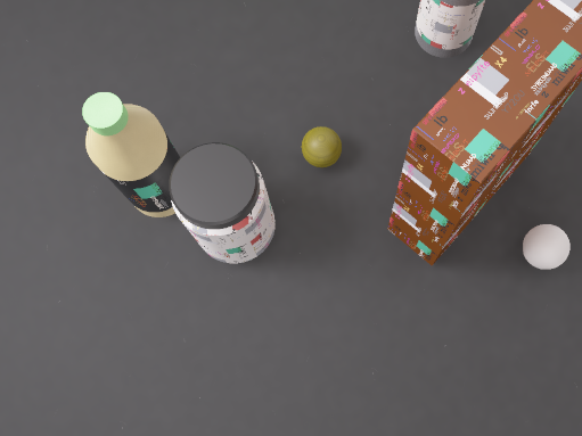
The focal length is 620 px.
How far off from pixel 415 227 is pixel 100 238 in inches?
12.04

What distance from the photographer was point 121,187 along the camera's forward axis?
21.85 inches

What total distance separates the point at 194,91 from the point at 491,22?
32.8 cm

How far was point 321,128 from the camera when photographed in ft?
1.983

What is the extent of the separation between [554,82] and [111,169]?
344mm

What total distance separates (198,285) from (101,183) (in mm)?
145

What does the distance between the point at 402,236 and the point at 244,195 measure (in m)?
0.170

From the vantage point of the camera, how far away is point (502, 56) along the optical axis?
0.413m

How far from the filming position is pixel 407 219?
0.538 metres

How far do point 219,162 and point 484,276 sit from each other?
0.273 meters

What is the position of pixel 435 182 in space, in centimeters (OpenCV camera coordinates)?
(10.3, -2.5, 43.6)

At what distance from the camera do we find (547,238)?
0.545 m

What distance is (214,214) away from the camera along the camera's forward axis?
0.497m

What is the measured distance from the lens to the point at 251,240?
1.807 feet

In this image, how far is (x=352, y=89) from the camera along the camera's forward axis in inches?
25.78

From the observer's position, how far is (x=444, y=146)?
0.395 m

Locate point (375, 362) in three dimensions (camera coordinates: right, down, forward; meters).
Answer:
(0.078, 0.135, 0.562)

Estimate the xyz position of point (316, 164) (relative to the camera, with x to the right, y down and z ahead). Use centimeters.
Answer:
(2.5, -5.2, 60.7)
